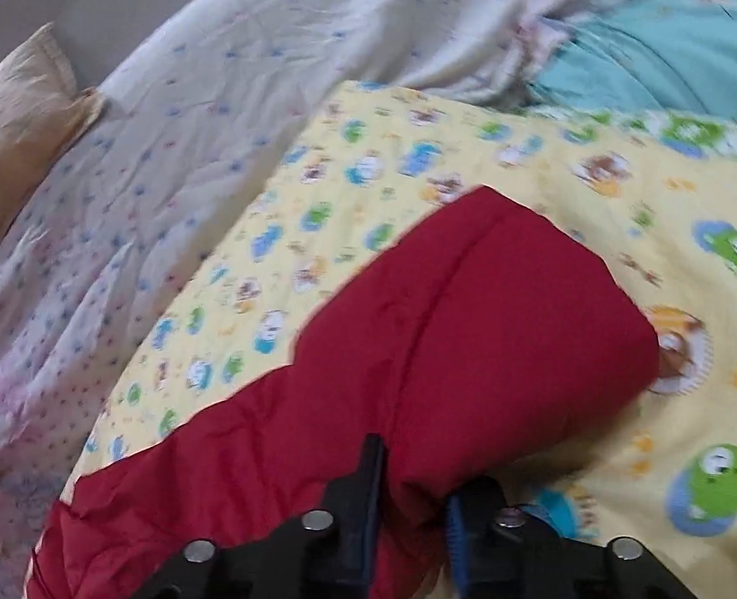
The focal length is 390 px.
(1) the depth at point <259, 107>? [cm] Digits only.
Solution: 40.9
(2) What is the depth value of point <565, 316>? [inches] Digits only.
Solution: 3.9
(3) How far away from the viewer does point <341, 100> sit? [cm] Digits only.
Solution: 38.3
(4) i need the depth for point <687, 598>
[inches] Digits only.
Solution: 1.4
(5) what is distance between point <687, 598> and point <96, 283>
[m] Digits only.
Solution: 0.506
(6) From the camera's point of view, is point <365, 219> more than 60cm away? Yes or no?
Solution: no
